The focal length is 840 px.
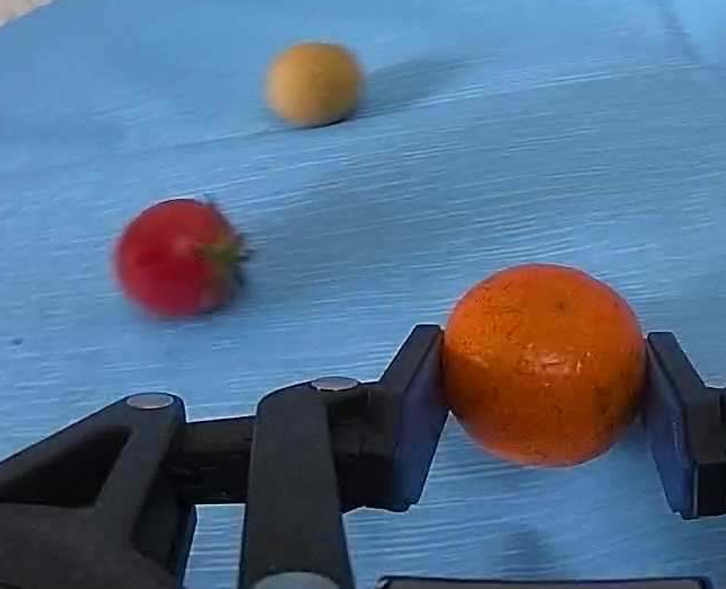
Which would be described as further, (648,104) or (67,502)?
(648,104)

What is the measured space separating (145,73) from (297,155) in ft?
0.31

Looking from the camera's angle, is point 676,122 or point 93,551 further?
point 676,122

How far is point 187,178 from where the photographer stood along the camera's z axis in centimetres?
24.2

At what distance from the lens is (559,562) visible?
138mm

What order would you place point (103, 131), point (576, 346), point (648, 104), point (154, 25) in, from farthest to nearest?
point (154, 25) → point (103, 131) → point (648, 104) → point (576, 346)

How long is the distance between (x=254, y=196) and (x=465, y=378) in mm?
121

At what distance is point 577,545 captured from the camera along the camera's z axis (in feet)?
0.46

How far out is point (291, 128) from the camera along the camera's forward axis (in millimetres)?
251

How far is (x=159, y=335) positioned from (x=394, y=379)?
10.2cm

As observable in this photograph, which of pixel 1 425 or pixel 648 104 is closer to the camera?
pixel 1 425

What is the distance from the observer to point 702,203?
0.635ft

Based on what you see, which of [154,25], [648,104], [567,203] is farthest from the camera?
[154,25]

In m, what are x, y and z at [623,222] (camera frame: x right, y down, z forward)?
(0.062, -0.017, 0.195)

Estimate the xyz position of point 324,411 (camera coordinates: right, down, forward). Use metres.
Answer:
(-0.005, 0.013, 0.096)

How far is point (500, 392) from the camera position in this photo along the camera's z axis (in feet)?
0.39

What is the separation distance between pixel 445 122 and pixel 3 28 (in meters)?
0.24

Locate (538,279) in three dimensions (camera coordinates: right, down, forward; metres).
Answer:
(0.026, -0.002, 0.126)

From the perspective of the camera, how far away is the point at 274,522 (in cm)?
7.5

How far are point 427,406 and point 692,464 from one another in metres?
0.04

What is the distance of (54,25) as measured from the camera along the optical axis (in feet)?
1.13

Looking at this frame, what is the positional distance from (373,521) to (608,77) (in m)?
0.15

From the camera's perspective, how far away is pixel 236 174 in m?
0.24
